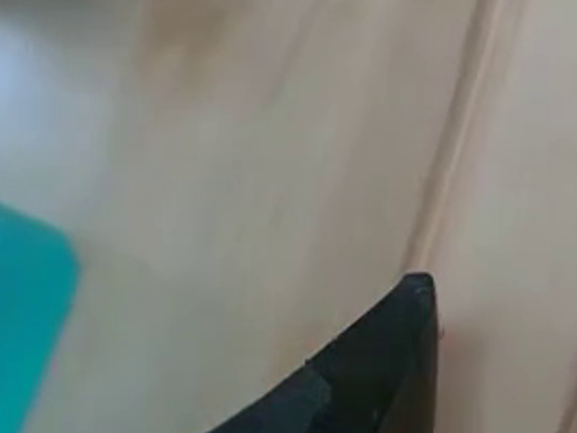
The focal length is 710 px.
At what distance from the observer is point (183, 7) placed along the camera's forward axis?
0.250 metres

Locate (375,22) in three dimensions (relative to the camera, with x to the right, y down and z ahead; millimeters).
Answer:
(28, -63, 226)

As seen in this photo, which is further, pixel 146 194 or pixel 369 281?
pixel 146 194

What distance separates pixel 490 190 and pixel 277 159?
68 mm

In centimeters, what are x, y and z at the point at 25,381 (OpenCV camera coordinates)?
(-7.7, 4.9, 23.7)

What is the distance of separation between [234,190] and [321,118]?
36mm

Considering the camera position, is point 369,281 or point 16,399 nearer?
point 369,281

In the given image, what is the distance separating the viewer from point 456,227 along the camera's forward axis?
0.206 meters

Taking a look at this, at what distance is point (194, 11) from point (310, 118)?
0.058 meters

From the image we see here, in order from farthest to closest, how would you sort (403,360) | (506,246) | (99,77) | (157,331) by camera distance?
1. (99,77)
2. (157,331)
3. (506,246)
4. (403,360)

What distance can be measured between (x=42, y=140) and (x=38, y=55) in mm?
31

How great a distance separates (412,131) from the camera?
215 mm

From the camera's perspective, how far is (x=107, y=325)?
0.239 m

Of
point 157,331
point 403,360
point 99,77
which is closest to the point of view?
point 403,360

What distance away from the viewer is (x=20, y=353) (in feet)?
0.757

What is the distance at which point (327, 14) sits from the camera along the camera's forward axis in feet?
0.760

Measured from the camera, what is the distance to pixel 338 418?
6.5 centimetres

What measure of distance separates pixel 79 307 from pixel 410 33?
13.6cm

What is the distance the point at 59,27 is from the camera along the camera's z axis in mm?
266

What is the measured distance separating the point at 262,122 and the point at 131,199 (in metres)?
0.049

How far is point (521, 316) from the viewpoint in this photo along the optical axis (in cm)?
19.5

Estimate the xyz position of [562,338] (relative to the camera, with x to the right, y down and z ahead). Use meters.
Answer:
(0.077, 0.035, 0.190)

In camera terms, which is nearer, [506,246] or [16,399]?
[506,246]
